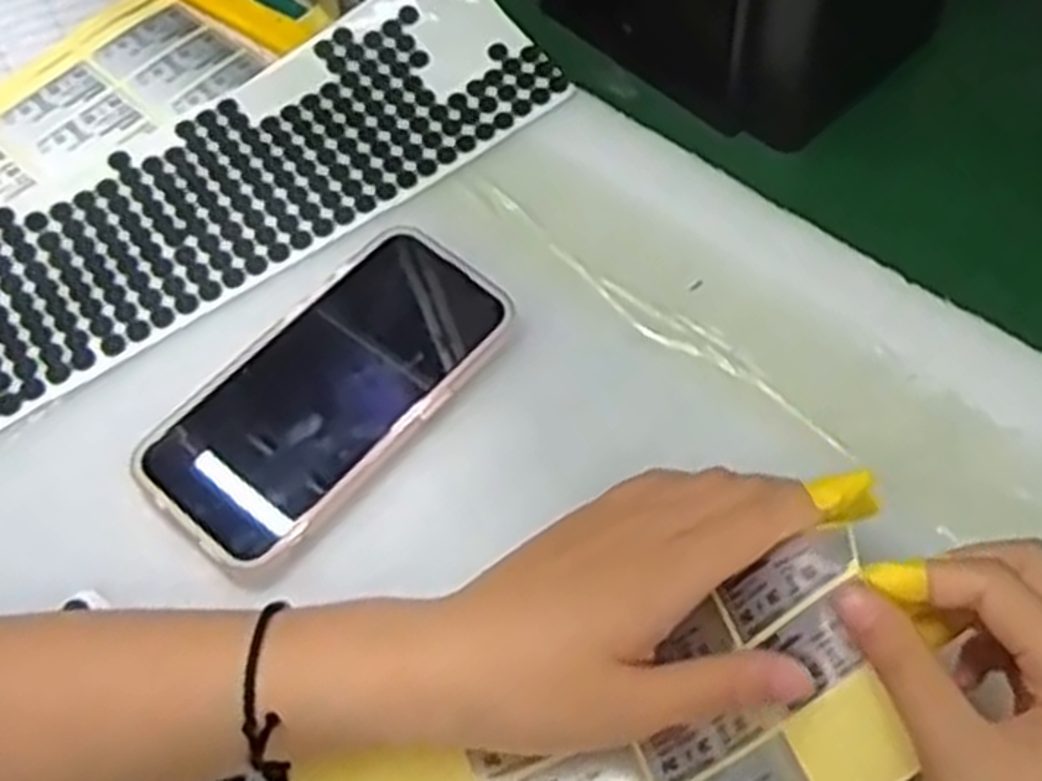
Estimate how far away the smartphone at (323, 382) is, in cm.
46.9
